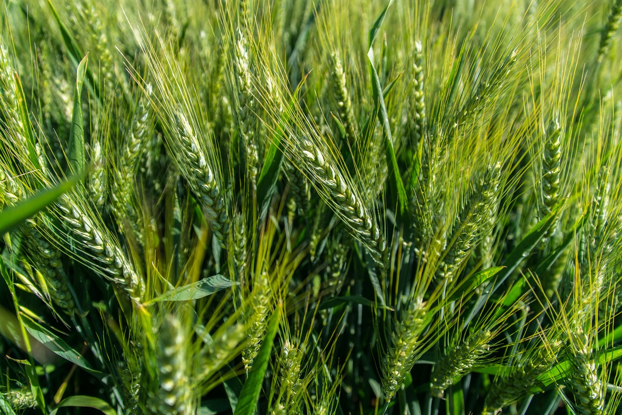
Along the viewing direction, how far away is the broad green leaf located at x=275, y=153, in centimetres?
38.5

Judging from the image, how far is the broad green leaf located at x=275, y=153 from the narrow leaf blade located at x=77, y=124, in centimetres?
12.7

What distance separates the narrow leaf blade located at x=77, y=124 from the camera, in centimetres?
37.2

